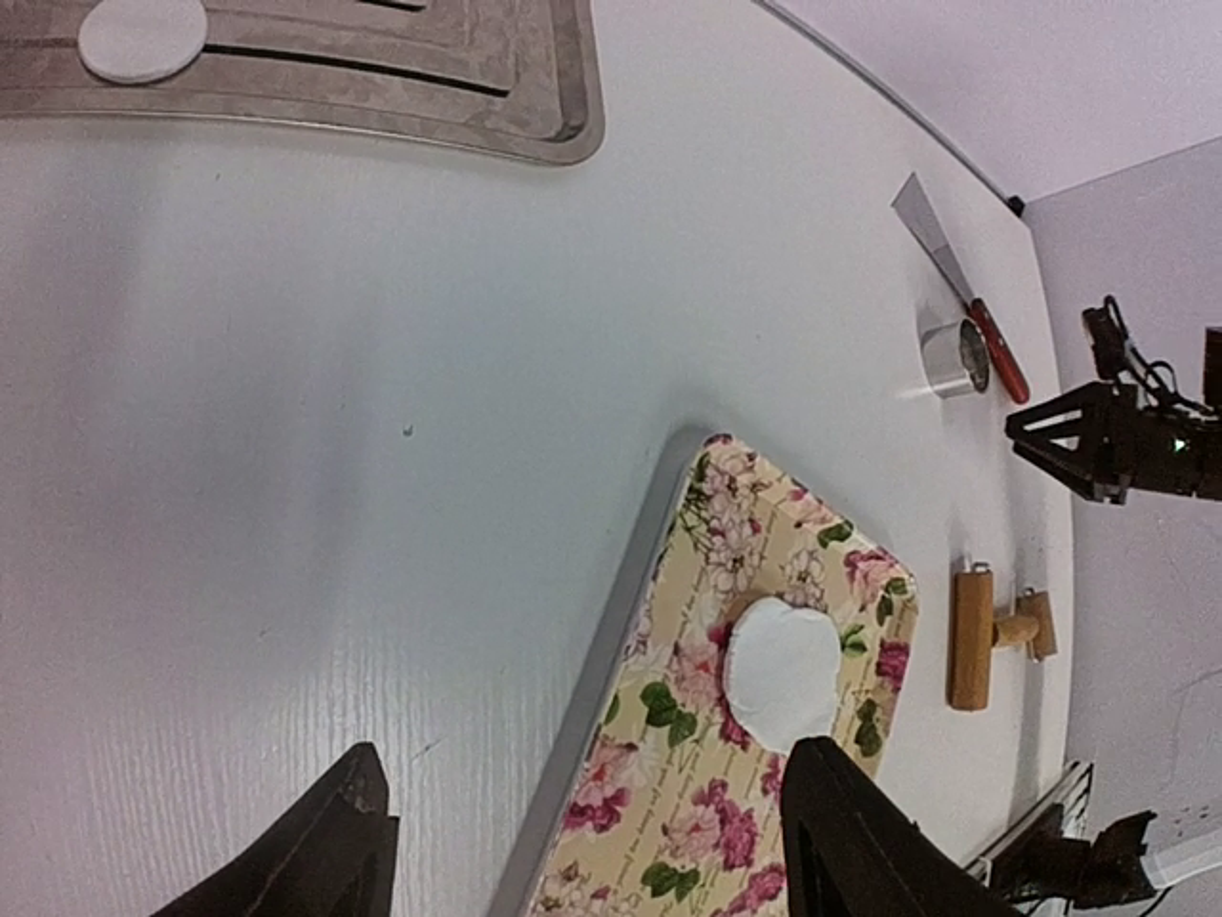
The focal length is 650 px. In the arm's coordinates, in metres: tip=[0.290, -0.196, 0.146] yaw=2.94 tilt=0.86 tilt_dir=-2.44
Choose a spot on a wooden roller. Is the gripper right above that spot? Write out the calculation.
Wooden roller: at (978, 631)
Spot straight below the gripper: (356, 659)
Offset right in the image ≈ 0.422 m
Offset up in the image ≈ -0.023 m (as if seen from straight overhead; perspective puts the point's pixel above the landing spot)
Image right, in the arm's axes = (cos(yaw), sin(yaw)) = (cos(2.94), sin(2.94)) = (-0.980, 0.200)
Image up, in the arm's axes = (-sin(yaw), cos(yaw)) = (-0.200, -0.980)
Move = offset right * image right + offset up * image up = 0.422 * (-0.980, 0.200) + (-0.023) * (-0.200, -0.980) = (-0.409, 0.107) m
Goal = tip + move = (0.290, -0.196) + (-0.409, 0.107) = (-0.119, -0.089) m
Length of the move = sqrt((-0.409)^2 + 0.107^2) = 0.423 m
Lined up (within 0.02 m)? 0.423 >= 0.02, so no
